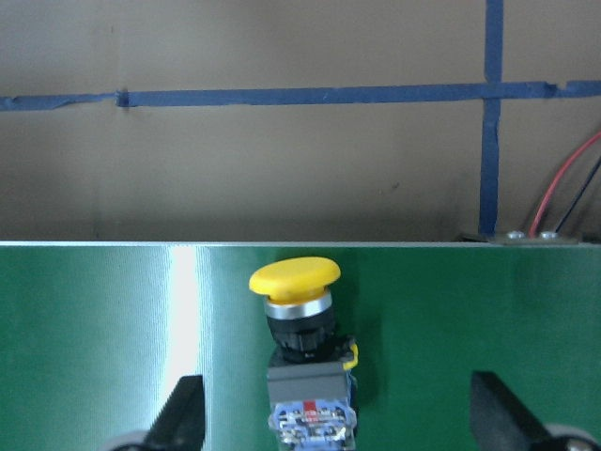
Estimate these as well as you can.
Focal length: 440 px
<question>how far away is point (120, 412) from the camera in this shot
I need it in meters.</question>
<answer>Close to 0.225m.</answer>
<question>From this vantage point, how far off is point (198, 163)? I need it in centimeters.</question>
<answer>28.9cm from the camera.</answer>
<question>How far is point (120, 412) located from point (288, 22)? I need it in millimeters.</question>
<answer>About 248mm, straight-line.</answer>
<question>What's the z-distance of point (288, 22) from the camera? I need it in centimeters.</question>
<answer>The depth is 27.9cm.</answer>
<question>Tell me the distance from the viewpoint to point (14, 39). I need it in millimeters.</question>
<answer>Somewhere near 304mm.</answer>
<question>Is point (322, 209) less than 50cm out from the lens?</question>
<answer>yep</answer>
